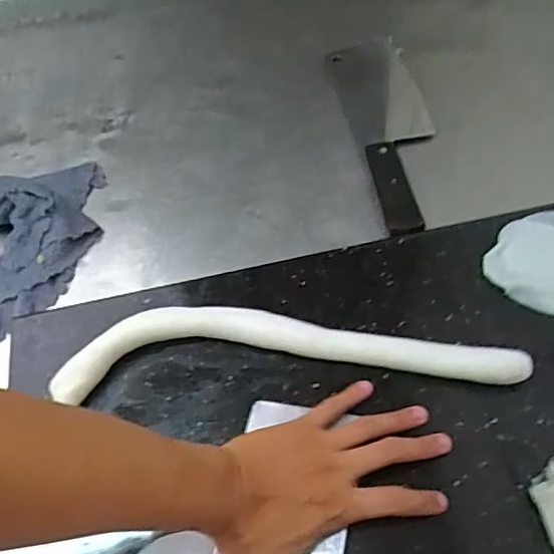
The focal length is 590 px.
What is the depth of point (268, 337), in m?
0.475
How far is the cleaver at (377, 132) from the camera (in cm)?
64.7
